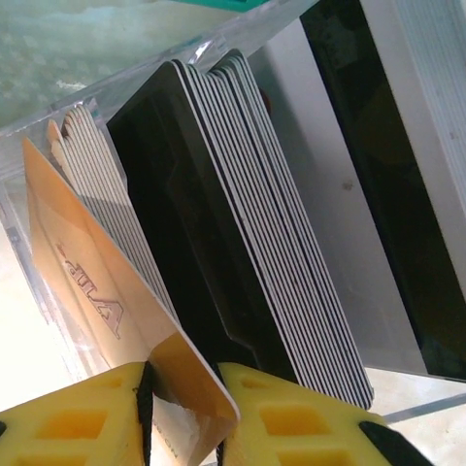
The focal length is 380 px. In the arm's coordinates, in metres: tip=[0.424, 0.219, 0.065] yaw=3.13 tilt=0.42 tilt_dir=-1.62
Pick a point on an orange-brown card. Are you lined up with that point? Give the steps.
Orange-brown card: pixel (109, 300)
Going straight down, the gripper lands at: (184, 381)
Error right in the picture ≈ -0.018 m
Error up in the picture ≈ 0.020 m
Picture right, in the arm's axes = (cos(yaw), sin(yaw)) = (cos(3.13), sin(3.13)) = (-1.000, 0.012)
Picture up, in the arm's axes = (-sin(yaw), cos(yaw)) = (-0.012, -1.000)
Move = error right × picture right + error up × picture up = -0.018 × (-1.000, 0.012) + 0.020 × (-0.012, -1.000) = (0.018, -0.020) m
Goal = tip + move = (0.424, 0.219) + (0.018, -0.020) = (0.442, 0.199) m
Distance to move = √(0.018² + (-0.020)²) = 0.027 m
Lined up (within 0.02 m)? 0.027 ≥ 0.02, so no
